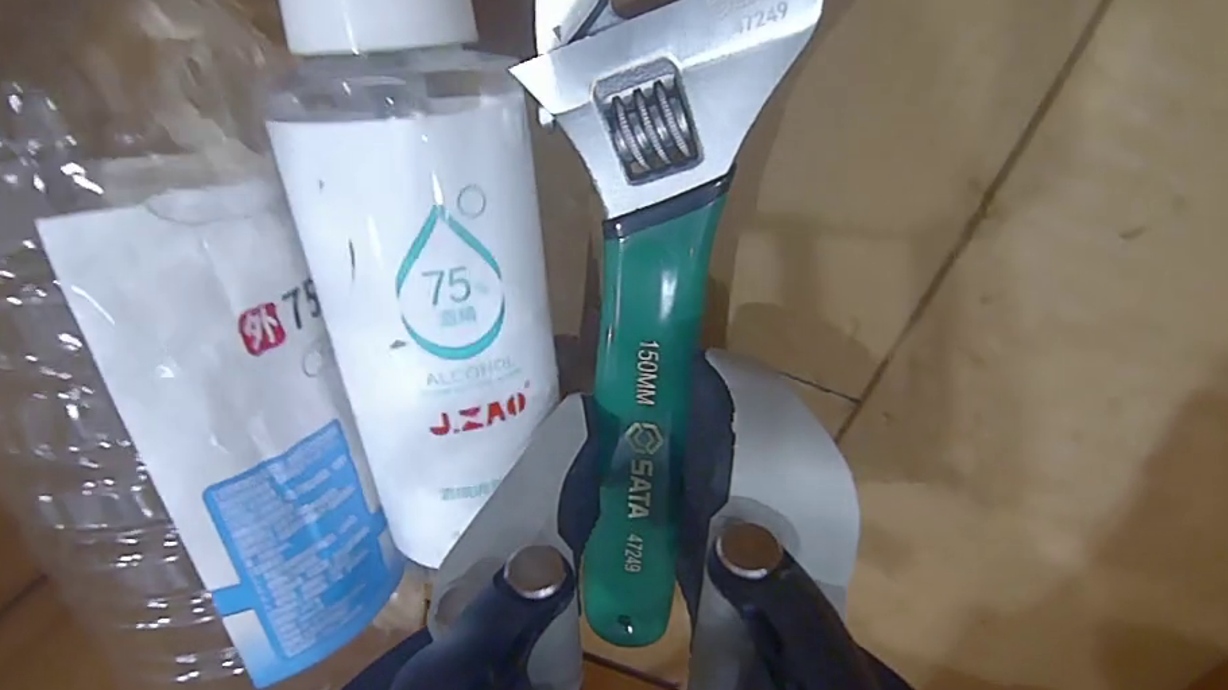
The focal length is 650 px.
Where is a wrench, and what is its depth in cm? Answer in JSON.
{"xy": [677, 108], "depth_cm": 9.6}
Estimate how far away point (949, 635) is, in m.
0.165
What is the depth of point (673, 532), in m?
0.127
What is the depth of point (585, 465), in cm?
11.0
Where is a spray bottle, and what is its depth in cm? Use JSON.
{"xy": [410, 258], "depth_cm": 9.8}
